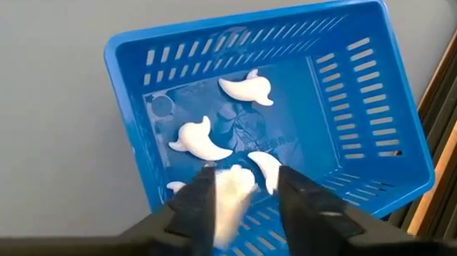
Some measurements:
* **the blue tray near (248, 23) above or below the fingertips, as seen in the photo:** above
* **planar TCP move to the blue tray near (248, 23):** 0.2cm right, 5.6cm up
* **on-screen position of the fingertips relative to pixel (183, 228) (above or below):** above
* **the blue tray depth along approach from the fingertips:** 4.3cm
